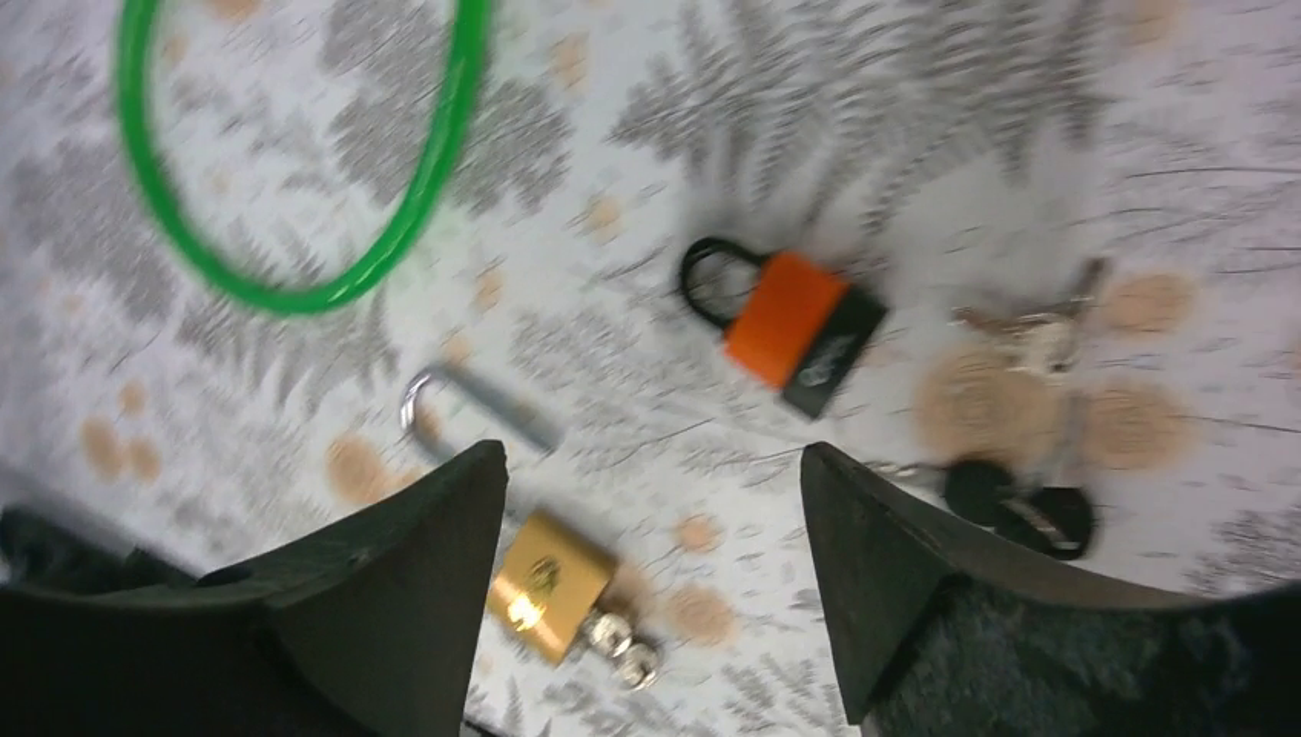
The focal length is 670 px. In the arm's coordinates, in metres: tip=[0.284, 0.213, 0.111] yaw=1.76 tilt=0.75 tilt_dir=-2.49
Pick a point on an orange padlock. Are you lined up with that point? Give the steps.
Orange padlock: at (797, 337)
Where the gripper would land if it went straight down: (753, 377)
Error right in the image ~ 0.015 m
Error up in the image ~ 0.015 m
Image right, in the arm's axes = (cos(yaw), sin(yaw)) = (cos(1.76), sin(1.76)) = (-0.188, 0.982)
Image up, in the arm's axes = (-sin(yaw), cos(yaw)) = (-0.982, -0.188)
Move = error right * image right + error up * image up = 0.015 * (-0.188, 0.982) + 0.015 * (-0.982, -0.188) = (-0.018, 0.012) m
New position = tip + move = (0.284, 0.213) + (-0.018, 0.012) = (0.266, 0.225) m
Distance to move = sqrt((-0.018)**2 + 0.012**2) = 0.022 m
Lined up (within 0.02 m)? 0.022 >= 0.02, so no
